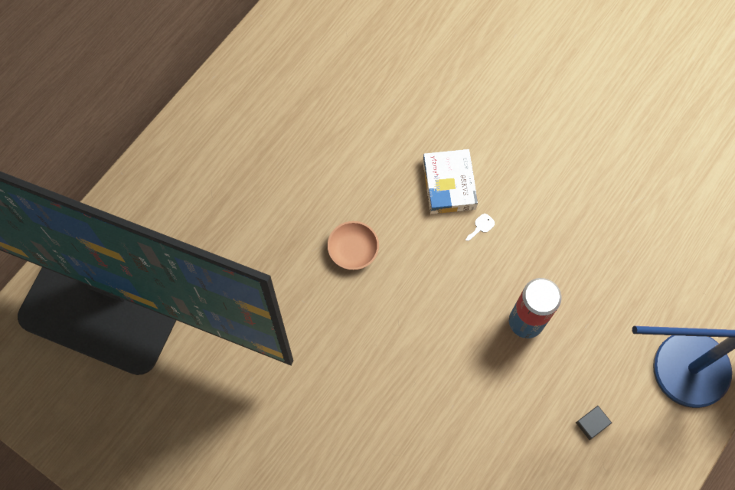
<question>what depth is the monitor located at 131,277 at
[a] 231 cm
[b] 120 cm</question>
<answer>b</answer>
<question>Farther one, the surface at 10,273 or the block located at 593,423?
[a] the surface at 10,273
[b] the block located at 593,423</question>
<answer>a</answer>
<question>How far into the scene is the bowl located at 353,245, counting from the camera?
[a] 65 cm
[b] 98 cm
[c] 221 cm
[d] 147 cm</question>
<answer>d</answer>
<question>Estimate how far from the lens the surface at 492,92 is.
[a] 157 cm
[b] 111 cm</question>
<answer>a</answer>
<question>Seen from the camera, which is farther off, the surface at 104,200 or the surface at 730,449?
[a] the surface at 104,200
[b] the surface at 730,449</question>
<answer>b</answer>
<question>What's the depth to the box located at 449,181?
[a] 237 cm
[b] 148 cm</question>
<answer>b</answer>
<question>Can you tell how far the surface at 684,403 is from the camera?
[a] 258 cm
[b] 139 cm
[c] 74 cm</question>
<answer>b</answer>
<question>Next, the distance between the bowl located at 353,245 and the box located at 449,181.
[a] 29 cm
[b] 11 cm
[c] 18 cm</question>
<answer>c</answer>
